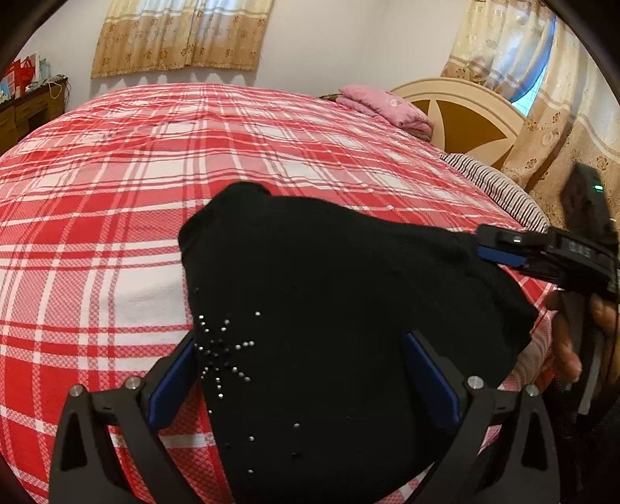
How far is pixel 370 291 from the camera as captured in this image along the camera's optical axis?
0.421 ft

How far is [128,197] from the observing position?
165 mm

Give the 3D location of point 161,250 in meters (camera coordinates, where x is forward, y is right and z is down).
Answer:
(0.139, -0.095, -0.009)

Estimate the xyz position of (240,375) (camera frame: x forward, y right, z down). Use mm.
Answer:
(89, -26, 46)

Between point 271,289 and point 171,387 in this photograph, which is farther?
point 271,289

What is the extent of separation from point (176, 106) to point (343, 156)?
16.65 inches

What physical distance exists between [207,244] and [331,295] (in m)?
0.076

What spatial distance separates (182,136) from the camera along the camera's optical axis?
10.95 inches

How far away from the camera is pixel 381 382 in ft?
0.322

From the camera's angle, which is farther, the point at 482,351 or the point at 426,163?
the point at 426,163

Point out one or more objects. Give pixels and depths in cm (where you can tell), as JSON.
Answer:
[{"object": "headboard", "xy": [465, 116], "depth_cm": 93.7}, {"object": "striped pillow", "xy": [504, 190]}, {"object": "folded pink blanket", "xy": [388, 109], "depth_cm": 101.7}, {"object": "black pants", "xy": [329, 310], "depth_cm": 11.6}]

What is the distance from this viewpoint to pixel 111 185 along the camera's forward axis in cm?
16.8

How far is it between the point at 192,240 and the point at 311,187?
0.157m

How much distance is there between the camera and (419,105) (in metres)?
1.201

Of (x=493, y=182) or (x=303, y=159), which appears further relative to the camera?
(x=493, y=182)

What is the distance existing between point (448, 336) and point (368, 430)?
0.285 ft

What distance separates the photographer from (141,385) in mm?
61

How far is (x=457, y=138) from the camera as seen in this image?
1.038m
